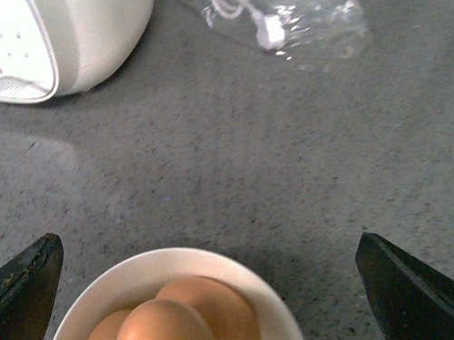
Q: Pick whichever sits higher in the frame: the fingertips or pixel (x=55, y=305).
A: the fingertips
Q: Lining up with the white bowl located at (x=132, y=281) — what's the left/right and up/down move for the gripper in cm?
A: 3 centimeters to the left; 8 centimeters down
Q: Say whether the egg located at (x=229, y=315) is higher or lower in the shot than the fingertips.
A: lower
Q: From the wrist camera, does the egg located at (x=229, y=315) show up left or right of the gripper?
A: right
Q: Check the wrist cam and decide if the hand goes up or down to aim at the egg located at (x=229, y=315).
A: down
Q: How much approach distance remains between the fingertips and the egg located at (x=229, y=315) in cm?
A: 4 centimeters
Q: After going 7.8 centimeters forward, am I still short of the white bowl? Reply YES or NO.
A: NO
